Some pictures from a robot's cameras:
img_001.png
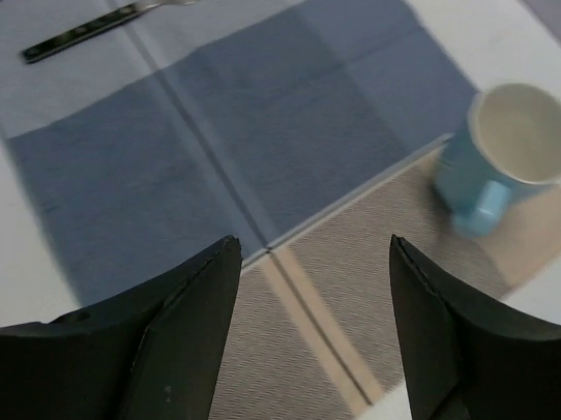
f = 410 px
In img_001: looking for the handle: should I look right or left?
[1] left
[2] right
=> [1] left
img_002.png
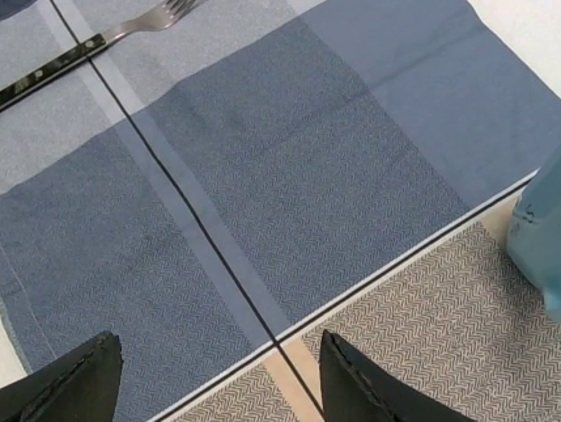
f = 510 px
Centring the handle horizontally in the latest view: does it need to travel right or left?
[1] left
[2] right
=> [2] right
